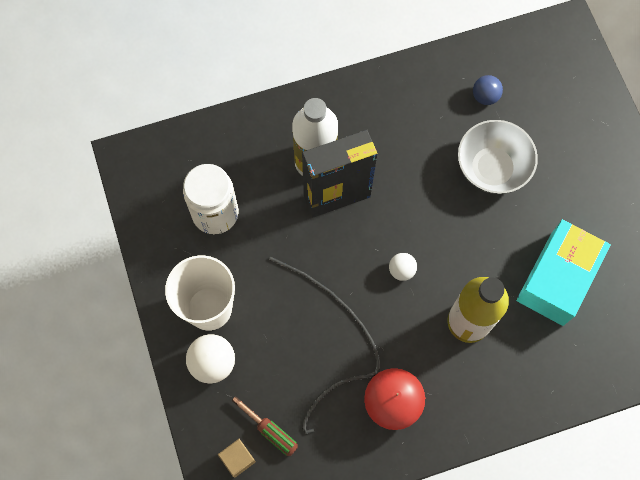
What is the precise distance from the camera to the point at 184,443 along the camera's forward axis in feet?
4.13

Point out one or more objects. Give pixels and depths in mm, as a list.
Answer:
- ball (210, 358): 1227 mm
- box (563, 273): 1269 mm

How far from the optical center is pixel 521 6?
87.21 inches

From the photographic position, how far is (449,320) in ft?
4.24

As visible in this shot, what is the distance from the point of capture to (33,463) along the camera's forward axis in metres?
1.88

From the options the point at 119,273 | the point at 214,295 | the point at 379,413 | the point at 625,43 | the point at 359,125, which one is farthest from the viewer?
the point at 625,43

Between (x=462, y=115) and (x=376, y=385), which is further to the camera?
(x=462, y=115)

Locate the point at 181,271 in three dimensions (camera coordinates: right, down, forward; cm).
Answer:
(-18.6, 4.2, 123.6)

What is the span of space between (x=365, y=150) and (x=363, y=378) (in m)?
0.32

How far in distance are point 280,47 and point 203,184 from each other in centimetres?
100.6

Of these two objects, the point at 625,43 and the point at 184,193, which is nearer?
the point at 184,193

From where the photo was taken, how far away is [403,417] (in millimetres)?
1205

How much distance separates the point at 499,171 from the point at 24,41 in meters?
1.31

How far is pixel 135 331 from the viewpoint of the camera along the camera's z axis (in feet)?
6.46

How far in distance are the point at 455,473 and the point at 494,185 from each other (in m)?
0.76

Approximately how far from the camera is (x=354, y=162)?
1209 millimetres

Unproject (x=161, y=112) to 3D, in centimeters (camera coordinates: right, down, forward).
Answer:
(-36.7, -29.5, 212.6)

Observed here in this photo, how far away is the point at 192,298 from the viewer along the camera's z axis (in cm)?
131.6
